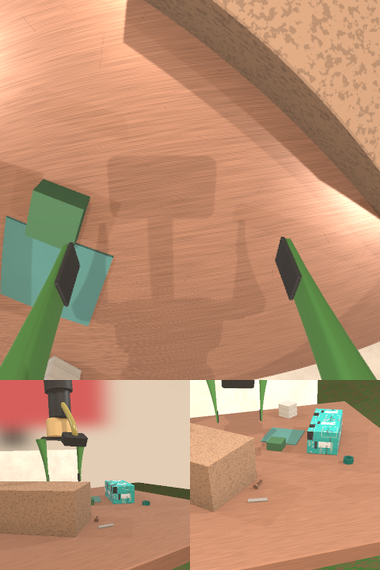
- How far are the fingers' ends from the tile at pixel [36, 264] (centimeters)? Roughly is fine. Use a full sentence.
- The gap between the jaw tips and the tile at pixel [36, 264] is about 14 centimetres.
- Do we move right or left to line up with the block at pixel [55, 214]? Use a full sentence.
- For alignment with the block at pixel [55, 214], the direction of travel is left.
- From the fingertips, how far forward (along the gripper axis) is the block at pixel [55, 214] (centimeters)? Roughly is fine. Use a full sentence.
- Along where the gripper points, the separation between its tips and the block at pixel [55, 214] is 5 centimetres.
